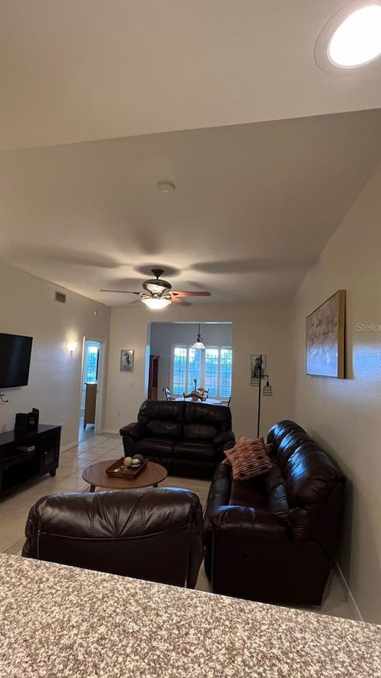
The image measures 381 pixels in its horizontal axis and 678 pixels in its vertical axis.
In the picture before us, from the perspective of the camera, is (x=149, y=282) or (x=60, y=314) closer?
(x=149, y=282)

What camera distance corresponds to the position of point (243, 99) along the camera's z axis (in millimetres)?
1219

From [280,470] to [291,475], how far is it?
611 millimetres

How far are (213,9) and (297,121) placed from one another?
2.87 feet

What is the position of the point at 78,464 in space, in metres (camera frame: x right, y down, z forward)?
(-1.70, 1.88, 5.26)

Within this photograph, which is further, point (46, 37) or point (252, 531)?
point (252, 531)

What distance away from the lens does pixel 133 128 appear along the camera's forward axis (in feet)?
4.58

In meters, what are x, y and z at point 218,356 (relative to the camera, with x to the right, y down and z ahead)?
(0.85, 0.50, 10.68)

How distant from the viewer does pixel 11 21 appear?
0.97m

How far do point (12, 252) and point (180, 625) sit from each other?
4.08 m

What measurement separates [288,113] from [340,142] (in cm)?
71

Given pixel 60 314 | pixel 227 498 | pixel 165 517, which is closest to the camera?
pixel 165 517

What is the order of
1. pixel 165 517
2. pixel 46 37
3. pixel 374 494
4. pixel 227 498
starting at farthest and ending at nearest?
pixel 227 498 → pixel 374 494 → pixel 165 517 → pixel 46 37

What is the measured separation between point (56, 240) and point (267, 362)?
465 cm

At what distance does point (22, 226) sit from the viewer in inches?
121

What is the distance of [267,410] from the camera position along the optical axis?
6.81 m

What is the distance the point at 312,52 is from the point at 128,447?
4.85 m

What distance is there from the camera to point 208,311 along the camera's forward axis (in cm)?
716

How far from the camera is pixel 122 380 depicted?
24.6 ft

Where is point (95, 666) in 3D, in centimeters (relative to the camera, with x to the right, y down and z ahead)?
(-16, 54, 59)

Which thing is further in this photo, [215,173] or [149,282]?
[149,282]

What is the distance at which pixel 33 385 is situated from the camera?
500 centimetres

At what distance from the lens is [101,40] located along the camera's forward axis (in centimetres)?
102
